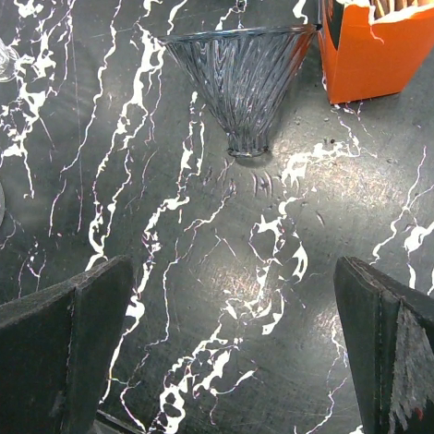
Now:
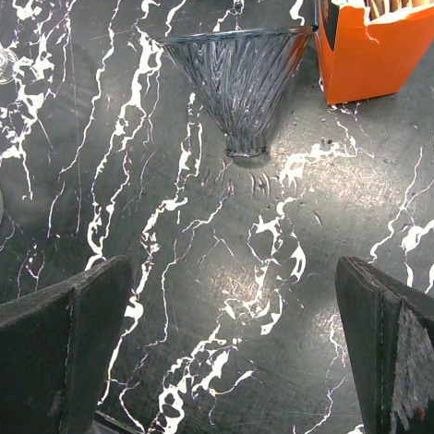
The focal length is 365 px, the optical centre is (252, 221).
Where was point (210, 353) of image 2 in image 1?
[211, 352]
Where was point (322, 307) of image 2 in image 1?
[324, 307]
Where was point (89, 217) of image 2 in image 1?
[90, 216]
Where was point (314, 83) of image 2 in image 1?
[317, 82]
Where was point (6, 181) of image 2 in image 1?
[7, 179]
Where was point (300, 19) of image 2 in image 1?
[303, 18]
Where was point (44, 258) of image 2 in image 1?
[46, 256]
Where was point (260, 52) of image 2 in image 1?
[263, 51]
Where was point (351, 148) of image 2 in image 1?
[354, 147]
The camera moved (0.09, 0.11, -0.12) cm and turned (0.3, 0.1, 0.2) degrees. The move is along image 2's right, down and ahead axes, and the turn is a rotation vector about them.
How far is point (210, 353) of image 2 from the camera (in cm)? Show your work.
Same point in image 1: (211, 352)
Lens distortion: small
Corrected for the turn = (211, 352) rotated by (-0.3, -0.1, -0.2) degrees = (211, 354)
Parallax in x = 211 - 210 = 1 px, too small to triangulate
Estimated depth ≈ 30.5 cm
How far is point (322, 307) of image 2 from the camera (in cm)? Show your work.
Same point in image 1: (324, 307)
Lens distortion: small
Corrected for the turn = (324, 307) rotated by (-0.3, -0.1, -0.2) degrees = (324, 309)
Parallax in x = 324 - 322 = 2 px, too small to triangulate
Estimated depth ≈ 28.9 cm
